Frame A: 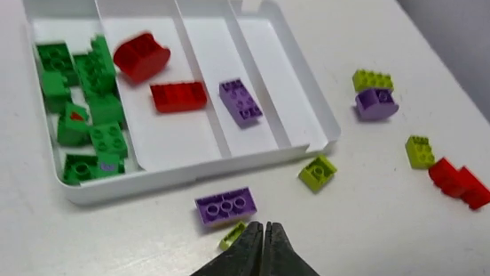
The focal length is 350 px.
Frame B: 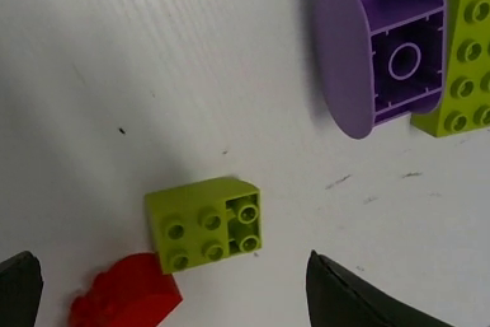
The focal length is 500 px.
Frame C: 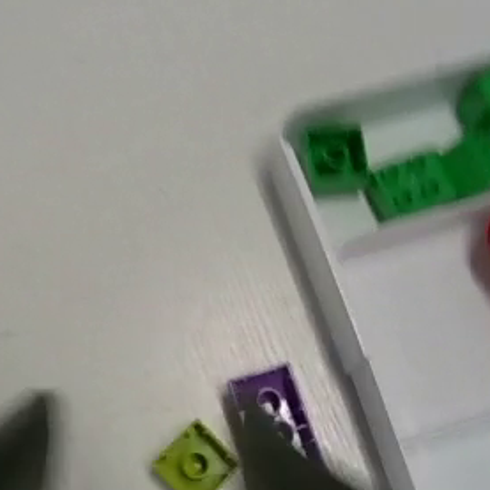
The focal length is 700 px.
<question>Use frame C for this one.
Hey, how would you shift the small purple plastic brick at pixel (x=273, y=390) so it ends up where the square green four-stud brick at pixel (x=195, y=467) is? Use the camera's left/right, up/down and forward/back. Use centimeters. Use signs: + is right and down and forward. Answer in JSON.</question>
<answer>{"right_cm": -3.9, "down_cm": 3.9, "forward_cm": 0.0}</answer>
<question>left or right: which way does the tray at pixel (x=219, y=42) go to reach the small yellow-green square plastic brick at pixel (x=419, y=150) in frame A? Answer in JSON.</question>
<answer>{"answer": "right"}</answer>
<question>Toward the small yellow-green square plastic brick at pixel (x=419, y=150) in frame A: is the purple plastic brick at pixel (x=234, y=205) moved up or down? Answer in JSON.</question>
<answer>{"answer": "up"}</answer>
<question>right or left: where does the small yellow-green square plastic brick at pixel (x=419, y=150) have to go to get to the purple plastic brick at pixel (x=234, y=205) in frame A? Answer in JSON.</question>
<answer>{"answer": "left"}</answer>
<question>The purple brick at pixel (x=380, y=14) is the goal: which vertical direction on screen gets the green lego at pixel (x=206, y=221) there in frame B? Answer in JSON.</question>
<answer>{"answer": "up"}</answer>
